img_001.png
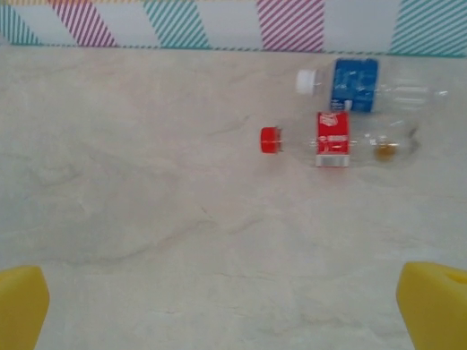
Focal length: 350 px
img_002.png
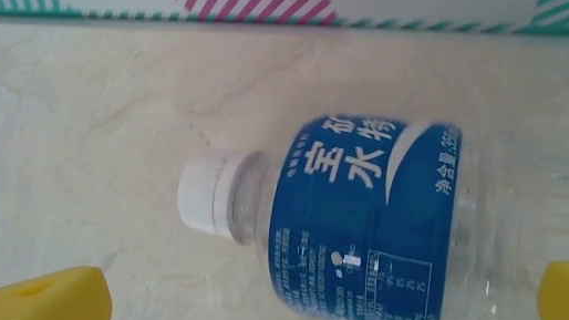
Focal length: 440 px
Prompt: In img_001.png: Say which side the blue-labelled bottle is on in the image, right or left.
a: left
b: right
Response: b

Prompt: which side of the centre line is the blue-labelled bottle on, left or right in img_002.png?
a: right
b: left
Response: a

